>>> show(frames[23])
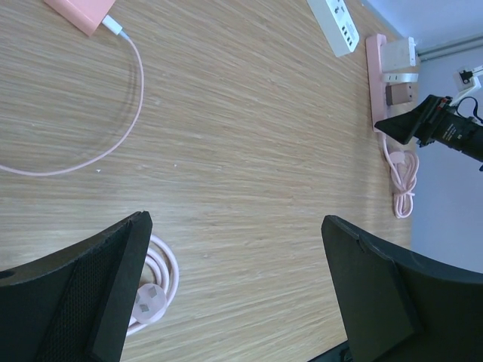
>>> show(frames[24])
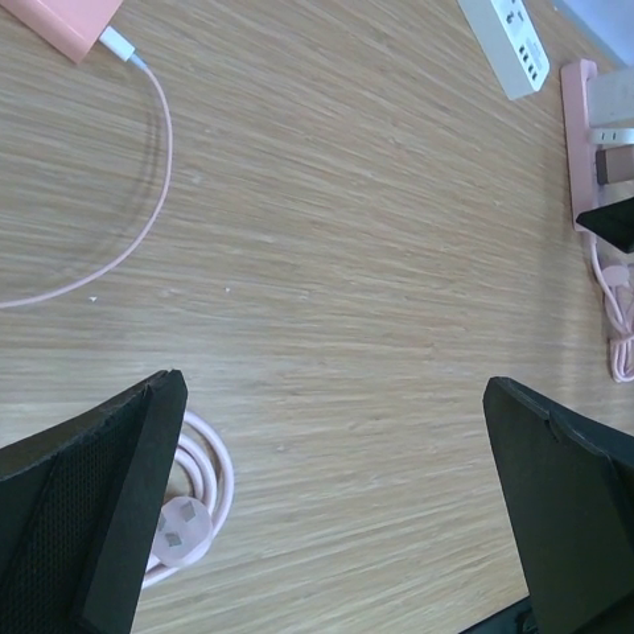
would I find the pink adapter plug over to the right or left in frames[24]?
left
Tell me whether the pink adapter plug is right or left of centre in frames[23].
left
